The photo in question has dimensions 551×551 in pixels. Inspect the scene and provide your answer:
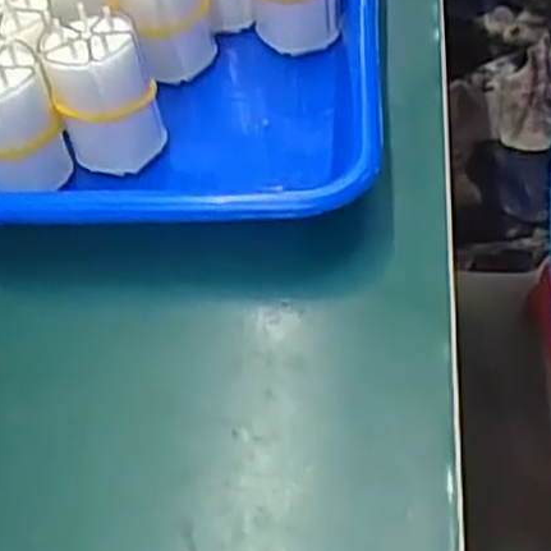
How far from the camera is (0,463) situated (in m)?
0.338

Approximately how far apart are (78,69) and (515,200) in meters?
0.446

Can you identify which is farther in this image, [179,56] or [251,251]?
[179,56]

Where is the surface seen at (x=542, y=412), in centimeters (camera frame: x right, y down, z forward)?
(31.0, 15.9, 115.0)

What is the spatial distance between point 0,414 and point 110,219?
8.6 centimetres

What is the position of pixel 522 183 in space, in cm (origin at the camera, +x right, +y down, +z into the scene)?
(18.3, -6.8, 73.9)

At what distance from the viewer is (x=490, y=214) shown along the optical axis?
0.760 m

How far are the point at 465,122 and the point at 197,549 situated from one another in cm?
51.3

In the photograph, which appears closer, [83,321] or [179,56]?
[83,321]

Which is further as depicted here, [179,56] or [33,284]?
[179,56]

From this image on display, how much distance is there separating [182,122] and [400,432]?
203mm

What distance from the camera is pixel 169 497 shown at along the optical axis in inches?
12.76

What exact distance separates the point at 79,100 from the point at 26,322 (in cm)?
9.0

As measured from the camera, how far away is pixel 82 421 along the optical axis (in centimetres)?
34.7

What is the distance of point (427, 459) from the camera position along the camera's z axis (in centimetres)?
32.4

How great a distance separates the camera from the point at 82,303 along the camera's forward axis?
15.25 inches

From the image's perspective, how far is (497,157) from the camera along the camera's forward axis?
73.7 centimetres

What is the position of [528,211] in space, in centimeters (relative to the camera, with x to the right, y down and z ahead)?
(19.2, -4.8, 75.3)

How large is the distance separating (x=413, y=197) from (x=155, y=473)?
0.153 metres

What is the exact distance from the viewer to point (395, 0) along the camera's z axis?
0.490 metres

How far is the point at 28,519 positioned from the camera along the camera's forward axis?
0.323 m
